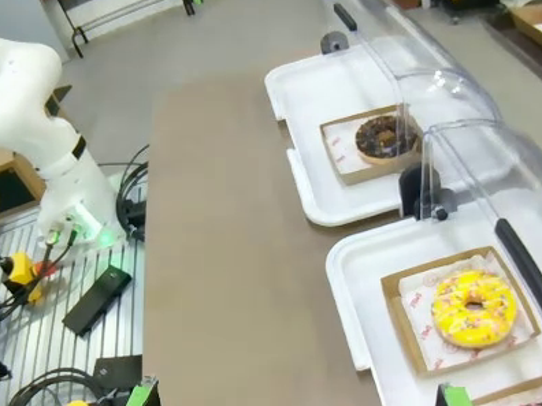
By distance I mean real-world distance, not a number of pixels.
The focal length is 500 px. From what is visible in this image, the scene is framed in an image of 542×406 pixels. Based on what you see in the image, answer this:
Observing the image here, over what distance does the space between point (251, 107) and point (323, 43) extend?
193 mm

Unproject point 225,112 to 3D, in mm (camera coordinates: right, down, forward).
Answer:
(-89, -177, 958)

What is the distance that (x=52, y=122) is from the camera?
0.867 metres

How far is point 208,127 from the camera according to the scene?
93.3 centimetres

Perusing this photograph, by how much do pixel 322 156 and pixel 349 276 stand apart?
24.6cm

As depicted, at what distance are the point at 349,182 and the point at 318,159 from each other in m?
0.091

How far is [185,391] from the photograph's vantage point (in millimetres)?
552

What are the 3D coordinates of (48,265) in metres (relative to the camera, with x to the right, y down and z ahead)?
(-0.457, 0.121, 0.945)

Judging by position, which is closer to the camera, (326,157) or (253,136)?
(326,157)

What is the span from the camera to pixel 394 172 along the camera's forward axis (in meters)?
0.691

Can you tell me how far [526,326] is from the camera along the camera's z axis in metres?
0.472

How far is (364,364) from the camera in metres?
0.492

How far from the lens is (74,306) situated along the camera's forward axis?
2.871ft

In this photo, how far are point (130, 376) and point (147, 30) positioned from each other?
372.1 centimetres

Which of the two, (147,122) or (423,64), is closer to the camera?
(423,64)

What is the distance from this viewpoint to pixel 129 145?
2.648 meters

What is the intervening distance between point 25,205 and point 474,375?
2.591 m

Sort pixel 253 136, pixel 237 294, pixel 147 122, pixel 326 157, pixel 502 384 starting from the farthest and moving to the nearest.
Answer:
pixel 147 122, pixel 253 136, pixel 326 157, pixel 237 294, pixel 502 384

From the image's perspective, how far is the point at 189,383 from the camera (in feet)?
1.832

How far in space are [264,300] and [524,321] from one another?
315mm

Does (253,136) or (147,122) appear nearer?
(253,136)

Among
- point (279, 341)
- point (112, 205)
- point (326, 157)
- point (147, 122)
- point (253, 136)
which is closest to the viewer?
point (279, 341)

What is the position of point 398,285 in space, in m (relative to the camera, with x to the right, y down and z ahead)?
(0.147, 0.093, 0.552)
